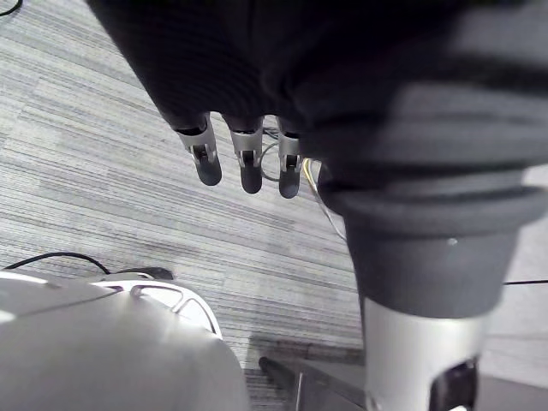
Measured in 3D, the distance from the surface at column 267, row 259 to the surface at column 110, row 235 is 344 millimetres.
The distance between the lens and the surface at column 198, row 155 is 147 millimetres.
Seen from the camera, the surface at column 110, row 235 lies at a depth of 525 millimetres.
